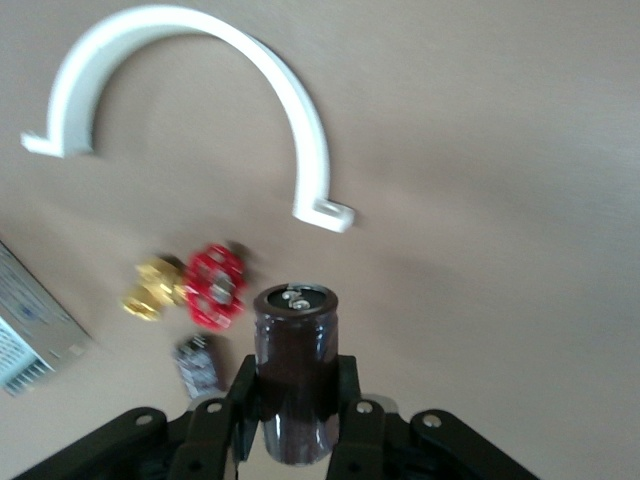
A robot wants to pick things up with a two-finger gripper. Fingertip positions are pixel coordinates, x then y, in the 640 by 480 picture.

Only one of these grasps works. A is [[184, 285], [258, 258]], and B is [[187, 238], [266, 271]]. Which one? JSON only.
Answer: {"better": "A", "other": "slips"}

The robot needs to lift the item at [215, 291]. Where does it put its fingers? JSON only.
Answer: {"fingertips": [[209, 220], [233, 334]]}

